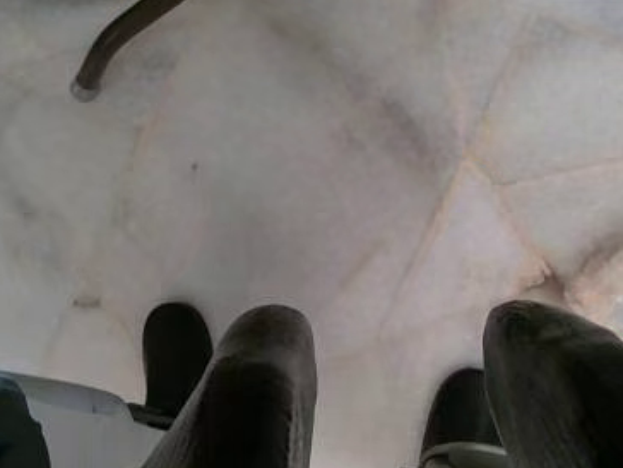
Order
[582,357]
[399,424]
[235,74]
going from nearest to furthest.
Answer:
1. [582,357]
2. [399,424]
3. [235,74]

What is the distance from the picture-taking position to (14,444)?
0.339 metres

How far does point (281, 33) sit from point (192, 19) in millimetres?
100

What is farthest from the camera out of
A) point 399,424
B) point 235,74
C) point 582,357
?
point 235,74

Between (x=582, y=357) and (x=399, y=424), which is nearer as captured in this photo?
(x=582, y=357)

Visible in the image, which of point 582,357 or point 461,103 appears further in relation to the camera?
point 461,103

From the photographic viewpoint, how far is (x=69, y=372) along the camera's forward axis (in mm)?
729

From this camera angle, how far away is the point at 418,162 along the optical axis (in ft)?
2.181

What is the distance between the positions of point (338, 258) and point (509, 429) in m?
0.585

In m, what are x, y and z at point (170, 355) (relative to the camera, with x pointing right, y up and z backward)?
(-0.138, -0.120, -0.675)

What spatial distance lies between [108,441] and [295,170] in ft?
1.142

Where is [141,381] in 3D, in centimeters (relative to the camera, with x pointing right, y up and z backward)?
(-17.5, -15.2, -70.9)

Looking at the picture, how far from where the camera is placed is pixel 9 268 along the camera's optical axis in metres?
0.762

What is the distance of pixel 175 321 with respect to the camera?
692 millimetres

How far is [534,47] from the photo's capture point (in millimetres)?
651

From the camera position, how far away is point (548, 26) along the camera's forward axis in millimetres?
650

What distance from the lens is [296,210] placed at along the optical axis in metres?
0.690

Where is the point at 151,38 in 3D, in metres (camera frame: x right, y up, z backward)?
(-0.169, 0.205, -0.754)

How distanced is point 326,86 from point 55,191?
1.029ft

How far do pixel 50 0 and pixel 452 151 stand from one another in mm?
476

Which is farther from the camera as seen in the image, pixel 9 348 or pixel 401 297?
pixel 9 348

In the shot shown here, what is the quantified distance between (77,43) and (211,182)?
0.224m

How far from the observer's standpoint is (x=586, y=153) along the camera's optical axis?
2.057 ft
